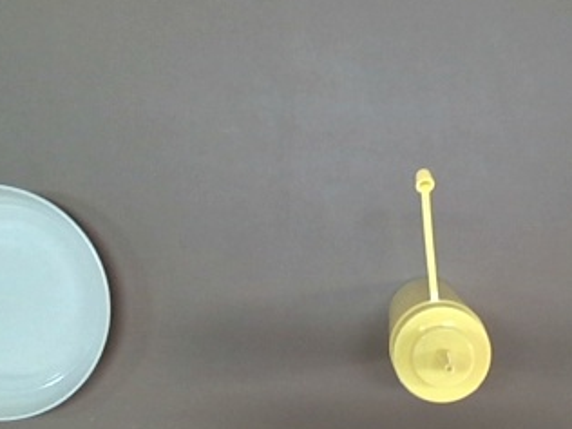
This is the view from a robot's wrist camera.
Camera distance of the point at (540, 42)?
56.8 cm
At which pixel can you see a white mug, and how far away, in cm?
Not in view
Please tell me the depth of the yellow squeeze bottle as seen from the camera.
41.2 cm
